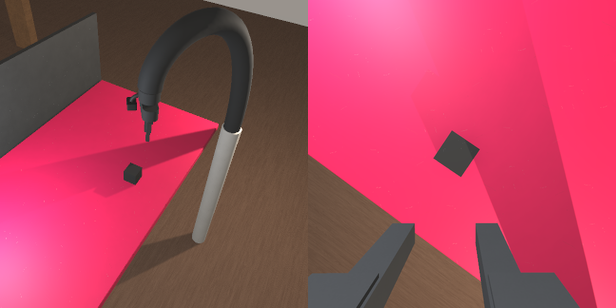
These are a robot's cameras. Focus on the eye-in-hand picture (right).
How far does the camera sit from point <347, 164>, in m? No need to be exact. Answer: Approximately 0.33m.
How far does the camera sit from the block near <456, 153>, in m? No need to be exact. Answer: Approximately 0.27m.
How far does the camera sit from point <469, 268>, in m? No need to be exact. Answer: Approximately 0.33m.
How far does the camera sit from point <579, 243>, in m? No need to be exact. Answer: Approximately 0.32m.
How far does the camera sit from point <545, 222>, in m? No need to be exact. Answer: Approximately 0.32m.
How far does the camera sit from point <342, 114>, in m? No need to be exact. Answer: Approximately 0.33m.
